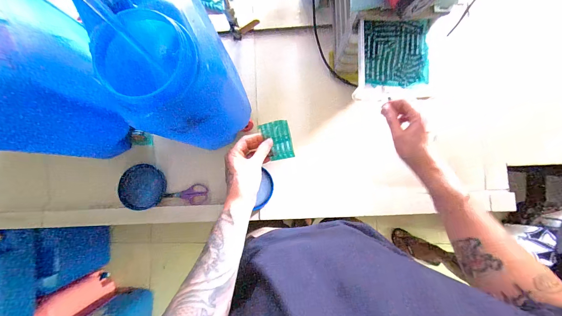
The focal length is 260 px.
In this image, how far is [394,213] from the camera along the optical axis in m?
0.648

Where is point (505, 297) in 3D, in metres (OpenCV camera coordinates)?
(0.274, 0.171, 0.314)

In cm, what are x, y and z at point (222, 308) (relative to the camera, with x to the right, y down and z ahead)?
(-8.1, 20.9, 35.6)

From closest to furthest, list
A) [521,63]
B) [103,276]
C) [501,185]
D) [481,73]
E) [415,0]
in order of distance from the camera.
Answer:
[415,0] → [501,185] → [521,63] → [481,73] → [103,276]

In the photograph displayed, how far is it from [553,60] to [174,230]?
73.07 inches

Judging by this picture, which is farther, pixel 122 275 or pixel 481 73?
pixel 122 275

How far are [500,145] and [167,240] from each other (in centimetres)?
171.2

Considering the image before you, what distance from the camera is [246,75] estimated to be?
28.28 inches

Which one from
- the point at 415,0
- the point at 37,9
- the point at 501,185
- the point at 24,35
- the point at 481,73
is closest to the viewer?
the point at 415,0

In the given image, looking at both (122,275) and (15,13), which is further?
(122,275)

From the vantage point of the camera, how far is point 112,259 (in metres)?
1.329

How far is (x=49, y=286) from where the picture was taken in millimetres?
1024

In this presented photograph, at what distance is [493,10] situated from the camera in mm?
1024

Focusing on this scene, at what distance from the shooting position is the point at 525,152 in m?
0.983

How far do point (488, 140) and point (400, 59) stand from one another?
36.74 inches

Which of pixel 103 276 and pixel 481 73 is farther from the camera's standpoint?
pixel 103 276

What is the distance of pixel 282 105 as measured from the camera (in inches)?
28.64

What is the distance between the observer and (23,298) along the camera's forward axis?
93.0 cm

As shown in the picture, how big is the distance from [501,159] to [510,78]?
0.327m

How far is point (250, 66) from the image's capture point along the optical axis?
2.364ft

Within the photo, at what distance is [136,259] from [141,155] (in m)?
0.957

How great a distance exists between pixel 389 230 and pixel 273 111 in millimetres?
950

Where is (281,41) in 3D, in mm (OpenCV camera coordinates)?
(1, -329, 730)
